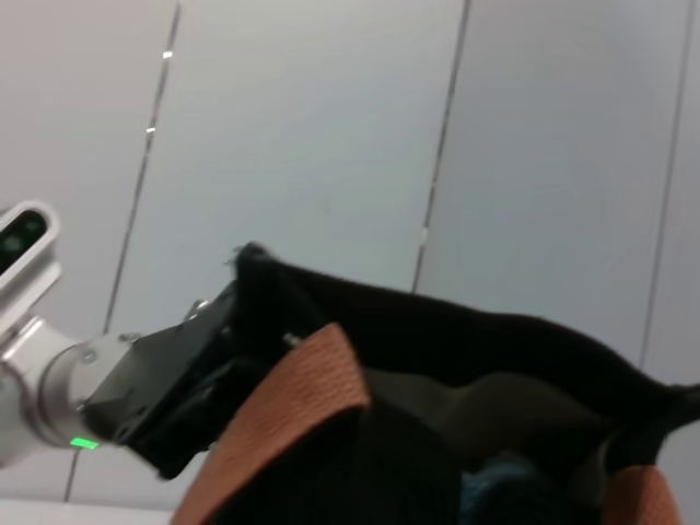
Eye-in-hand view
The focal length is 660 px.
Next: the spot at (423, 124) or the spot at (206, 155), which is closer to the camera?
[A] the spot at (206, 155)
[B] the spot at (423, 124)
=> [A]
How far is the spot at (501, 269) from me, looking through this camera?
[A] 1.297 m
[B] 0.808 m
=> [B]
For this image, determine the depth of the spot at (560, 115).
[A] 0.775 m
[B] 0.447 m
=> [A]
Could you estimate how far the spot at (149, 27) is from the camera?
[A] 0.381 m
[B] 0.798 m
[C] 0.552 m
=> [B]
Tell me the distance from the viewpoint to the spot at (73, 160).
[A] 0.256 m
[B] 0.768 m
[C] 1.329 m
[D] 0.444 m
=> [B]
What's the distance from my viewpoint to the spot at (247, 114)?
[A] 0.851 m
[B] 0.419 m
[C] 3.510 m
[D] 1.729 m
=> [A]
